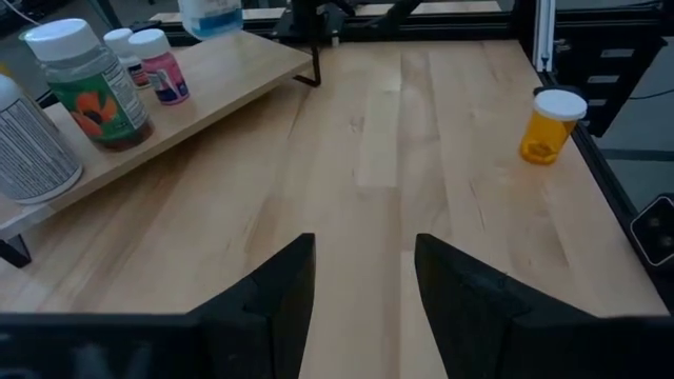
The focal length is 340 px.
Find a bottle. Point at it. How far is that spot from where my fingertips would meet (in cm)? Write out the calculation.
Where the fingertips would meet: at (371, 251), depth: about 11.0 cm
Bottle: at (149, 42), depth: about 36.1 cm
Forward = object depth - fingertip depth = 36.1 - 11.0 = 25.1 cm
Right of the fingertips: about -21.4 cm
Down from the fingertips: about -17.9 cm
Total distance = sqrt(forward^2 + right^2 + down^2) = sqrt(25.1^2 + (-21.4)^2 + (-17.9)^2) = 37.5 cm
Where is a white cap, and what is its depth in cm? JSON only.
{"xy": [61, 38], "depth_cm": 27.8}
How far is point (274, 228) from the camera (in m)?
0.33
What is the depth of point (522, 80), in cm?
48.4
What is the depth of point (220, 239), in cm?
32.6
